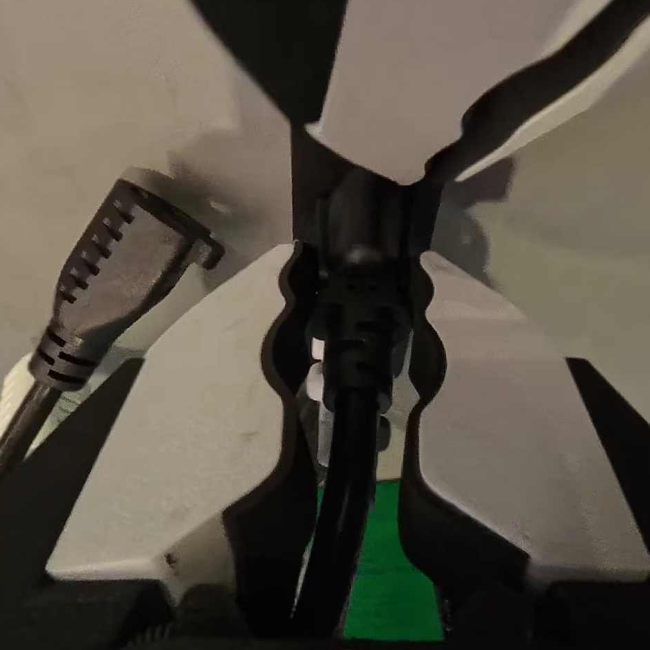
I'd like the distance from the camera to the spot at column 44, row 556.
6.9 cm

In this image, which is closer: the spot at column 307, row 456 or the spot at column 85, row 154?
the spot at column 307, row 456

how far the spot at column 44, row 556 from the spot at column 91, row 632
1.2 cm

I'd like the distance from the camera to the spot at column 231, row 562.
7.0 cm

